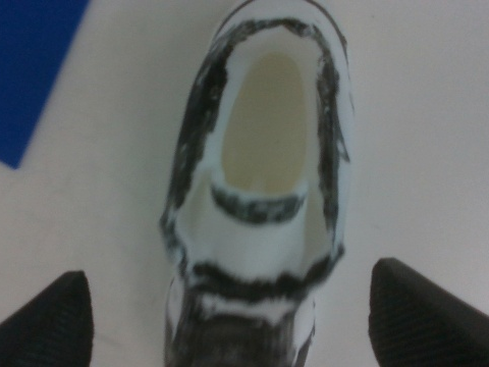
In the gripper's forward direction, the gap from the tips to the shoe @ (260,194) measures 1.3 cm.
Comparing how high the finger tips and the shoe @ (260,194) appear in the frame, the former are lower.
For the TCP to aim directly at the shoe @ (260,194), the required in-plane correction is 0.6 cm right and 2.3 cm up.
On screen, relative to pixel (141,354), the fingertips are higher.
